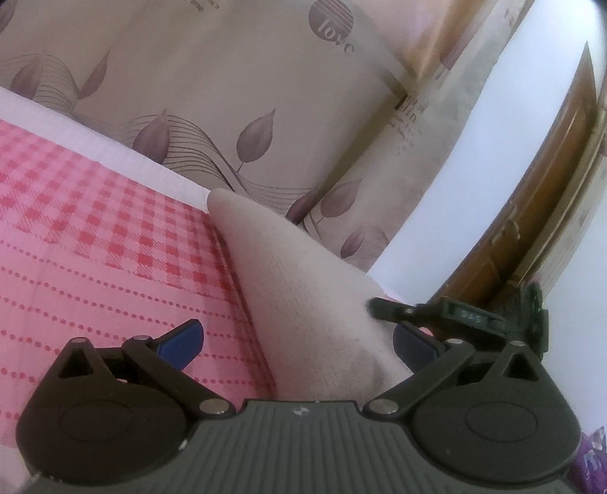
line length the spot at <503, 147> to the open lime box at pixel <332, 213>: open lime box not found
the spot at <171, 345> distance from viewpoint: 3.9 in
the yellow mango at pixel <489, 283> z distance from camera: can't see any yellow mango
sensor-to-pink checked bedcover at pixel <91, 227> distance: 6.7 in
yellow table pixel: yellow table not visible
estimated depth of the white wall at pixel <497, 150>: 25.5 in
